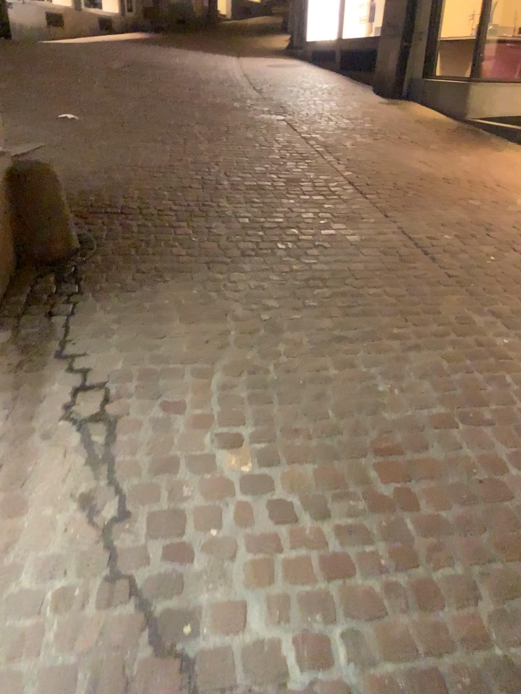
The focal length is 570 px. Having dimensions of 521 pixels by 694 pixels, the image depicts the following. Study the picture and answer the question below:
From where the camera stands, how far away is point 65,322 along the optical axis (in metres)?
2.44

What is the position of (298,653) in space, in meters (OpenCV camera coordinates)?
(0.09, 0.70, 1.27)

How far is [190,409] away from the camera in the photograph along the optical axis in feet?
6.55

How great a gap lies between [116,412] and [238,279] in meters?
1.18

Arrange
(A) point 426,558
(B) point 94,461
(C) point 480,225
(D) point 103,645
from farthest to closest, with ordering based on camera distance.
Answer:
(C) point 480,225 → (B) point 94,461 → (A) point 426,558 → (D) point 103,645

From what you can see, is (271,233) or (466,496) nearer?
(466,496)

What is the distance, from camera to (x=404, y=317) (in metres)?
2.68

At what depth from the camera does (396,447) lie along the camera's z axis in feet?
6.19

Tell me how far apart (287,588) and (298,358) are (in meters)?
1.06

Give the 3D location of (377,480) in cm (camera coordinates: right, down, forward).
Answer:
(36, 43, 175)

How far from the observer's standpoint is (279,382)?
2164mm

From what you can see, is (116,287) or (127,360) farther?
(116,287)

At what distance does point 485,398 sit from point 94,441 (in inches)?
55.2

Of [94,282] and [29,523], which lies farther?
[94,282]

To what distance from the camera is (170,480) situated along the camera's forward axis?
1.71 metres

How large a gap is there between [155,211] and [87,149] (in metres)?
1.68

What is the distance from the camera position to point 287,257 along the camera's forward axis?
3199mm

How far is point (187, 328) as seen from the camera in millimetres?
2471

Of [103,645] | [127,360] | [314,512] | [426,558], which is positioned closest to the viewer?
[103,645]

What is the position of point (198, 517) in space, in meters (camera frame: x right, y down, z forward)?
(-0.17, 0.49, 1.59)

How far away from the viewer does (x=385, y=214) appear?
13.0ft

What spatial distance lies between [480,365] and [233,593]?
1445 millimetres

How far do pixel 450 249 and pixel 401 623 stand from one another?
8.48 feet
